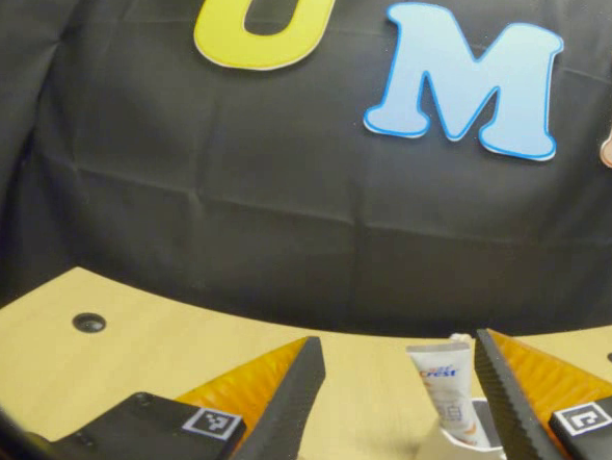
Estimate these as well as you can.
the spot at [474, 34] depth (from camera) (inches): 21.2
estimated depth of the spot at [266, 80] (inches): 24.8
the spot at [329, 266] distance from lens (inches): 28.2
